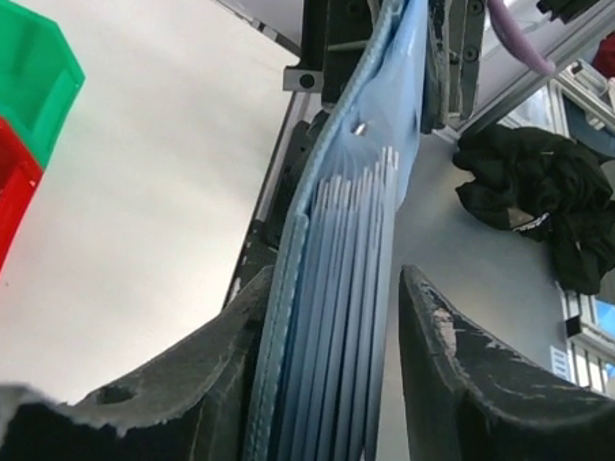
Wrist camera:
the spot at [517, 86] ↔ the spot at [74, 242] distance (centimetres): 66.9
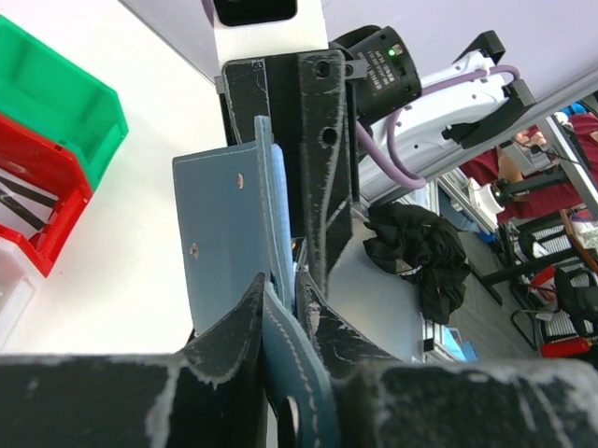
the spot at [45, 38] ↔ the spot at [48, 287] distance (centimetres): 36.5
